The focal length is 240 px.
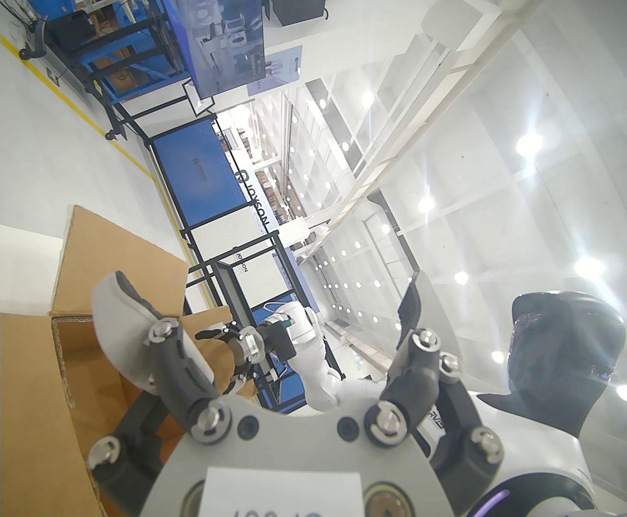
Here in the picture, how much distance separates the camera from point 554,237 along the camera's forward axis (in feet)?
12.52

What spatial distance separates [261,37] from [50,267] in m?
2.72

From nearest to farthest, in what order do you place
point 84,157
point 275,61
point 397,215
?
point 84,157 < point 275,61 < point 397,215

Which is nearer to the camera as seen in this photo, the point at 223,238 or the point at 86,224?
the point at 86,224

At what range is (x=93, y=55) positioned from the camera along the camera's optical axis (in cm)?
183.8

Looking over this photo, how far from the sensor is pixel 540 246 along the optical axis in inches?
152.41

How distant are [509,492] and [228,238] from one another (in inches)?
134.06

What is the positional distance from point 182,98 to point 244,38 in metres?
1.14

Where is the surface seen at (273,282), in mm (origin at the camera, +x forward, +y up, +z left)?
(3308, -272, 374)

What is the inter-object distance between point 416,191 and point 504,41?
8.757 ft

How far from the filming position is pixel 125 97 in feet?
7.89

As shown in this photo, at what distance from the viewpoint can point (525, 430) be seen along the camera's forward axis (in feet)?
1.12

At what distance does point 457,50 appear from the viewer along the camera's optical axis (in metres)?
3.35

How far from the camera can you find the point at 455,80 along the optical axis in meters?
4.02

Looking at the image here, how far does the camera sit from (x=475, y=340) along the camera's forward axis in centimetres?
447.5

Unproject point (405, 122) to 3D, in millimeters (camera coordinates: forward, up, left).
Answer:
(4215, 2598, -1949)

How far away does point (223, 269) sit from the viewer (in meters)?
1.25

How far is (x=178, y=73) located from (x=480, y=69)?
186.14 inches

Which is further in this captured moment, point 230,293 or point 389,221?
point 389,221

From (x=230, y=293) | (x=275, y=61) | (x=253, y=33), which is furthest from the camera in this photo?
(x=275, y=61)

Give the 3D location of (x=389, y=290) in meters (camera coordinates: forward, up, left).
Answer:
(5.943, -0.703, -2.275)

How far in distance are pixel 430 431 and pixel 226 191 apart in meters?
3.49

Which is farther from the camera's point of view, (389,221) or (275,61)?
(389,221)
